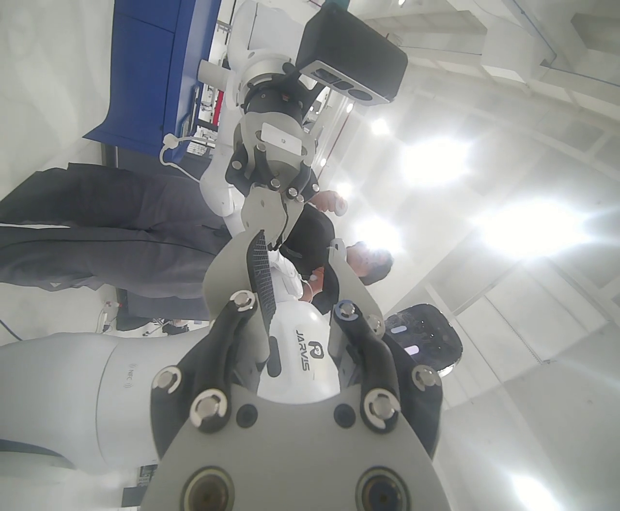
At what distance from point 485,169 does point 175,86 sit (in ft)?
19.283

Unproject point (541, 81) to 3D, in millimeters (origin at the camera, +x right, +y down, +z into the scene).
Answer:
(4067, -2938, 3421)

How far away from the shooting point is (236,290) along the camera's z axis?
102 mm

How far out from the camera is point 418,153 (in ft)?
19.134

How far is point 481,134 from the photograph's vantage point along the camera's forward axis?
4652mm

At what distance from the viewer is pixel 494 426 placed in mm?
3874

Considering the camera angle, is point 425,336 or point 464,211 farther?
point 464,211

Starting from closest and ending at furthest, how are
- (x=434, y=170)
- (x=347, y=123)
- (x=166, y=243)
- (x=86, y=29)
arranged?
1. (x=86, y=29)
2. (x=166, y=243)
3. (x=434, y=170)
4. (x=347, y=123)

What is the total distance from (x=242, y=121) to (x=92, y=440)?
1.512ft

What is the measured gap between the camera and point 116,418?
31.5 centimetres

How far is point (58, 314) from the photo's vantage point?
4.972ft

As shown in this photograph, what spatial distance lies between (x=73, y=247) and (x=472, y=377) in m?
6.220

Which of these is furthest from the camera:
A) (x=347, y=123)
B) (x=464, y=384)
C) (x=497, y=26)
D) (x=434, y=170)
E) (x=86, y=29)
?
(x=347, y=123)

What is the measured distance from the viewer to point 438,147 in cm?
541.2

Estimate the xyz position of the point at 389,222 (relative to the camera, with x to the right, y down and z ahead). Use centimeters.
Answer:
(243.6, -89.6, 639.9)

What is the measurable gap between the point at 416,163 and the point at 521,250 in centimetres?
311.2

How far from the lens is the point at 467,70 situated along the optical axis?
4.616 metres

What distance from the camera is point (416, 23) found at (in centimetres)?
513.1

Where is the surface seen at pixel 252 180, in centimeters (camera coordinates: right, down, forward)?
(-4.1, -6.2, 19.1)

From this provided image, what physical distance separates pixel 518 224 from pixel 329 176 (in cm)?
568.6

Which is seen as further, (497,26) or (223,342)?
(497,26)

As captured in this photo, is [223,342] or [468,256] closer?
[223,342]

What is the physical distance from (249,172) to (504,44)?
18.777 ft
